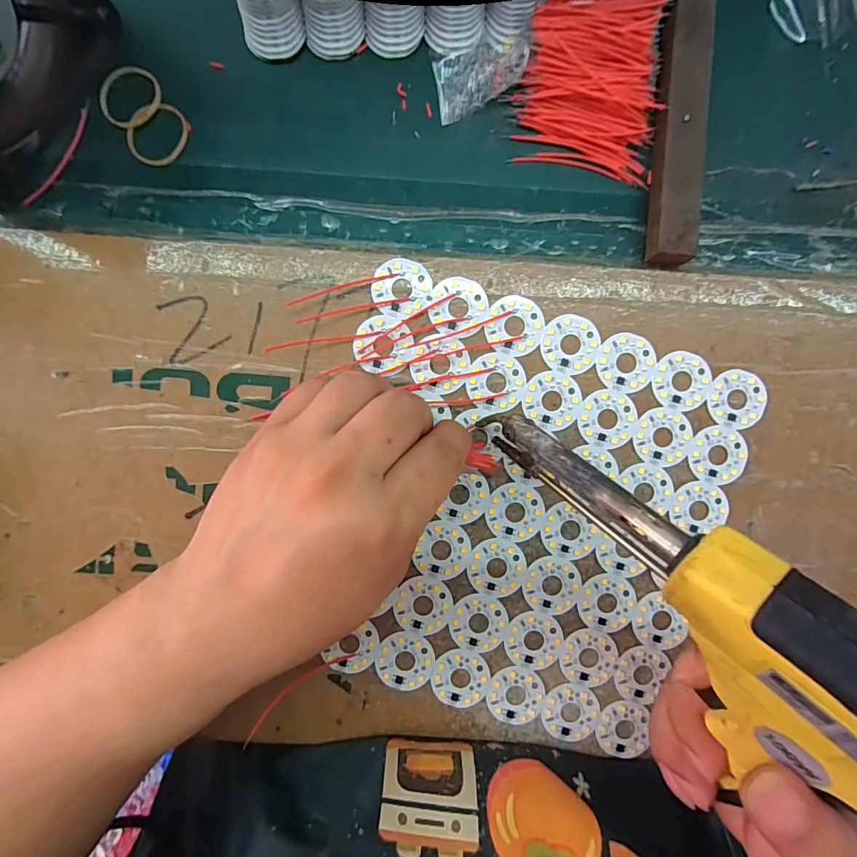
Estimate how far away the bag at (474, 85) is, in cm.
21.6
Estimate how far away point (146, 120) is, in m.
0.22
